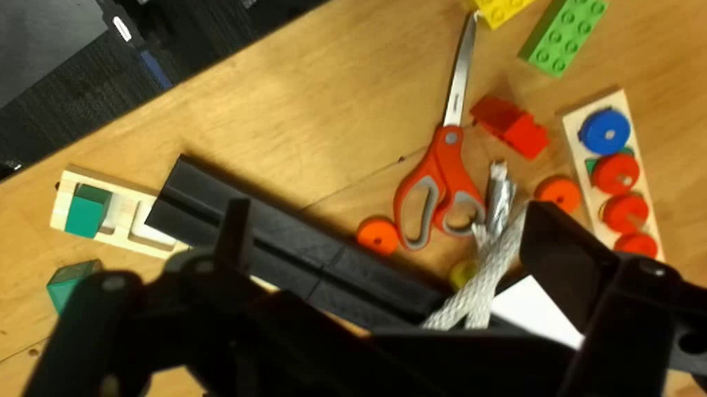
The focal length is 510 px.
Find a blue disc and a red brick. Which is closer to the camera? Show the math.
Blue disc: at (606, 131), depth ≈ 41.5 cm
Red brick: at (514, 125), depth ≈ 36.2 cm
Compare the depths: 36.2 < 41.5
Closer to the camera: red brick
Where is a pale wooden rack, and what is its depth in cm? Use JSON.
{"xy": [573, 121], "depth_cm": 42.2}
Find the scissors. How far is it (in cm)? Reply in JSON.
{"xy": [449, 162], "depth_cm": 42.7}
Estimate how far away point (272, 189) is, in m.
0.436
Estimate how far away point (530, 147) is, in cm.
36.9
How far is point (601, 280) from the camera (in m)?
0.121
